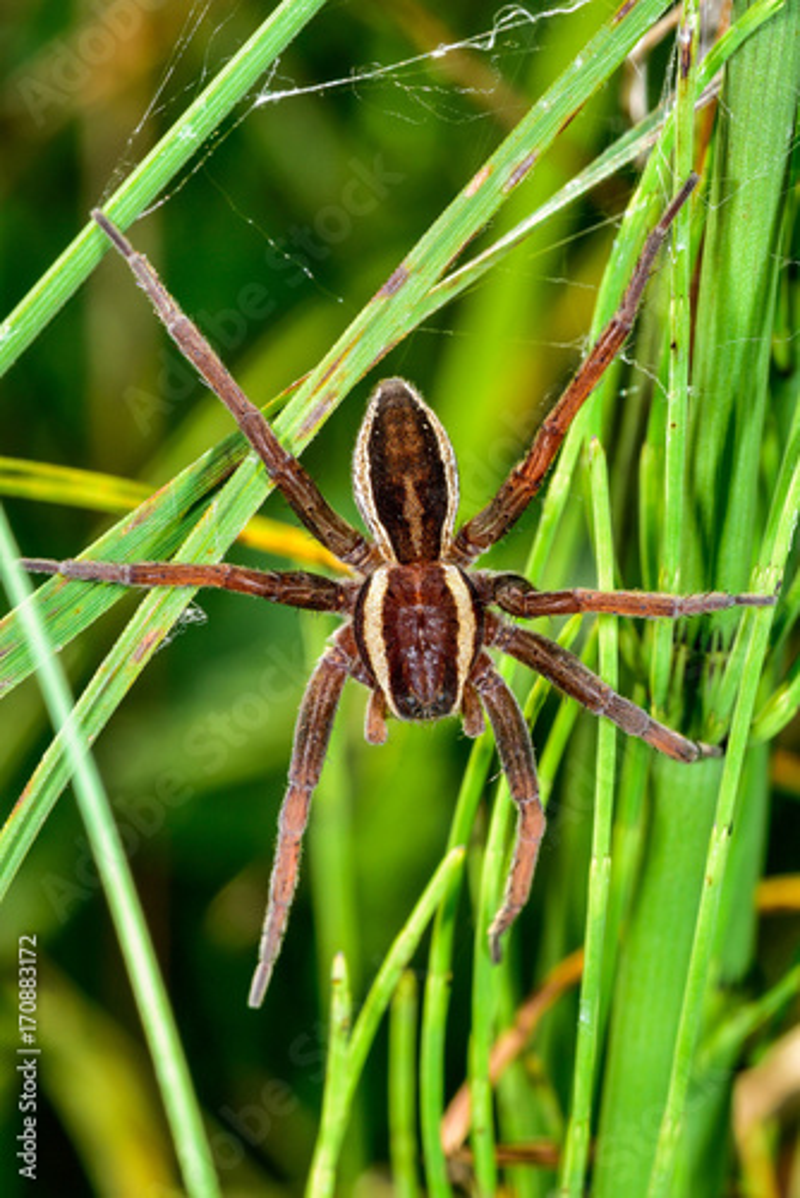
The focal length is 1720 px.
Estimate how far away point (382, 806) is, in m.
0.089
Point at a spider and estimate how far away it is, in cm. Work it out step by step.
Position in the image: (413, 593)
Endpoints: (97, 212), (499, 959)
Apparent size = √((499 - 97)² + (959 - 212)²) = 848 px
Real size ≈ 3.7 cm
Depth = focal length × real size / apparent size = 1720 × 3.7 / 848 = 7.5 cm
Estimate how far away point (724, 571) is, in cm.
6.5
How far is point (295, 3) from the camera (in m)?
0.057
